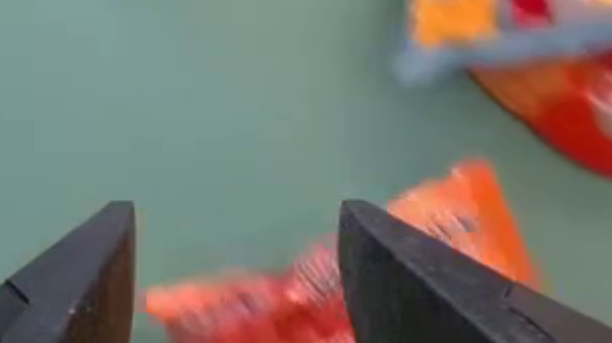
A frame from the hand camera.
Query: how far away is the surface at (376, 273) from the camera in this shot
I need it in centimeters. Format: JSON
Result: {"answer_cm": 9.3}
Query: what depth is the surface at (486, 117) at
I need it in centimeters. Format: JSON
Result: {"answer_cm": 32.6}
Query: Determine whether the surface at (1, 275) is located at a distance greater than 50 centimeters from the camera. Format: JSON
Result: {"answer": false}
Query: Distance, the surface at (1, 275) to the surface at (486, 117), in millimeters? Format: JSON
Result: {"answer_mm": 238}
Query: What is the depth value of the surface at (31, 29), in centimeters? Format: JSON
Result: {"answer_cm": 31.3}
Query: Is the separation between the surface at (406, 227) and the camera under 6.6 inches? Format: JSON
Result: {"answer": true}
